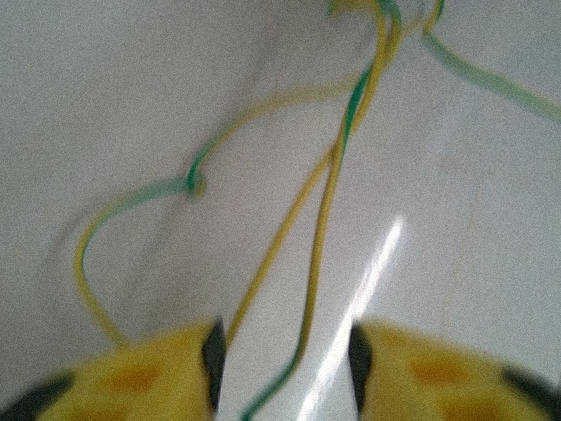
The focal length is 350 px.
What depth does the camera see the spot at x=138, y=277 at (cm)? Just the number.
15.3

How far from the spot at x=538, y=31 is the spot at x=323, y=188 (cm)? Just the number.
20.8

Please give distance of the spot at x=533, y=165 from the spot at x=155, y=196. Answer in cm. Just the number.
22.9

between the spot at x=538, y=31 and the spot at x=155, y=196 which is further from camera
spot at x=538, y=31

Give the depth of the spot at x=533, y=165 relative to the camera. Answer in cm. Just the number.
21.9

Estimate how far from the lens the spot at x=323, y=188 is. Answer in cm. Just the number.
18.2

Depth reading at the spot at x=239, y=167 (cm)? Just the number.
17.3

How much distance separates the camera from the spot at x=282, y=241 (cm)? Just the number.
17.1

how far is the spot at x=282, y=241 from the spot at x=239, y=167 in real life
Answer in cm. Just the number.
4.3

